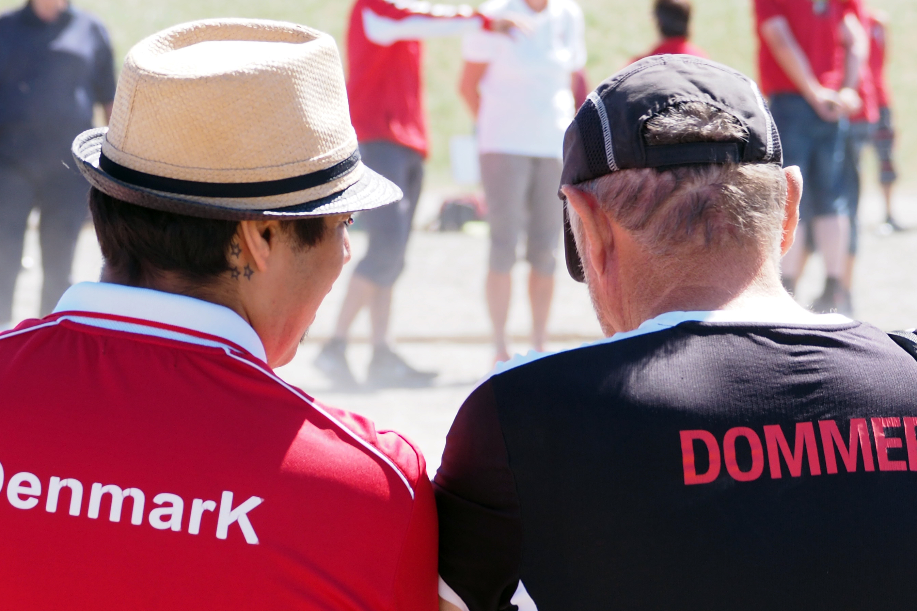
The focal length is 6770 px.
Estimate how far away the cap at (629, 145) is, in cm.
554.0
